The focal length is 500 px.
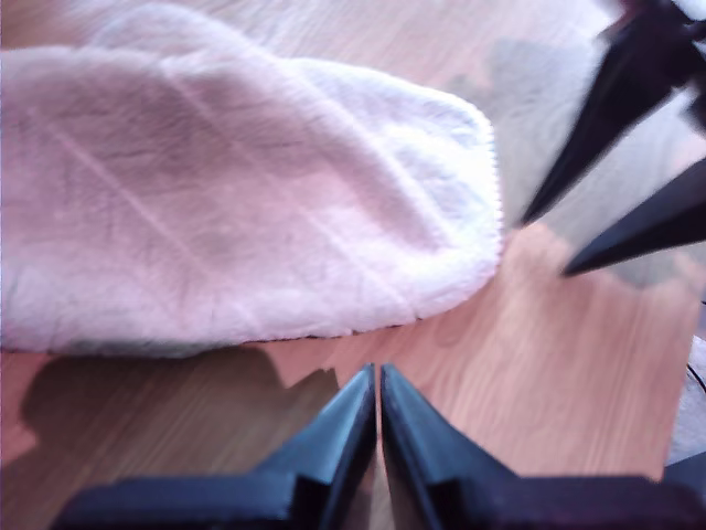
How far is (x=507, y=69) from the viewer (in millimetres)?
298

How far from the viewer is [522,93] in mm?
289

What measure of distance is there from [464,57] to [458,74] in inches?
0.65

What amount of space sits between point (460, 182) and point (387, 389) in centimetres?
14.4

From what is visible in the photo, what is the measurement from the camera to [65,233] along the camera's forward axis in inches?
6.71

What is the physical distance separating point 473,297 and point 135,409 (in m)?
0.140

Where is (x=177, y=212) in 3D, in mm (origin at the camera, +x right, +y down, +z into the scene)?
(-67, -21, 182)

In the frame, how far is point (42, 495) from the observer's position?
157 millimetres

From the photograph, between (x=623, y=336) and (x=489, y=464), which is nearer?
(x=489, y=464)

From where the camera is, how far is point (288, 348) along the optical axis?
19.3cm

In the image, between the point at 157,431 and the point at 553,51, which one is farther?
the point at 553,51

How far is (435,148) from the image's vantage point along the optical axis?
0.794 ft

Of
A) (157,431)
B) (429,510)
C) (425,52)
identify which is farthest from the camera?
(425,52)

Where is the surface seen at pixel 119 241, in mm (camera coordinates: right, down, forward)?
(-84, -10, 175)

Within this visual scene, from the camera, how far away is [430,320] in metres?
0.210

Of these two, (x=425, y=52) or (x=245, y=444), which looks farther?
(x=425, y=52)

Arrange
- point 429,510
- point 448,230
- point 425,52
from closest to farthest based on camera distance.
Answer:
point 429,510 → point 448,230 → point 425,52

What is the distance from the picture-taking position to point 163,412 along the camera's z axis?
0.175 meters

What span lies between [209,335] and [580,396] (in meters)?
0.149

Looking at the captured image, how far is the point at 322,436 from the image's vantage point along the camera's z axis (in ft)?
0.303

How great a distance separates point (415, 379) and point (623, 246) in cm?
10.5

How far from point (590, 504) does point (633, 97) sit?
6.86 inches

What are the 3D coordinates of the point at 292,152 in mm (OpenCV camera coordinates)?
(-26, -46, 195)
